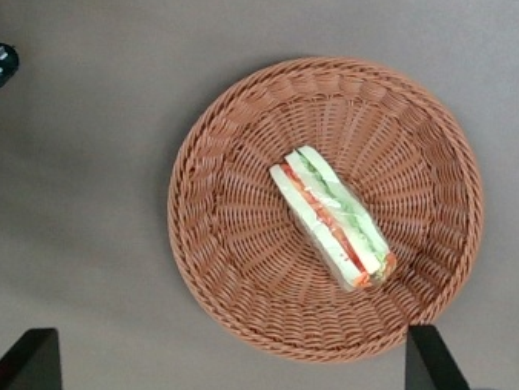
**Question:** Moving the sandwich toward the round reddish-brown basket located at (228, 267): is that a move to the left or to the right in this view?
**Answer:** left

**Question:** Is the round reddish-brown basket located at (228, 267) under 63 centimetres across? Yes or no?
**Answer:** yes

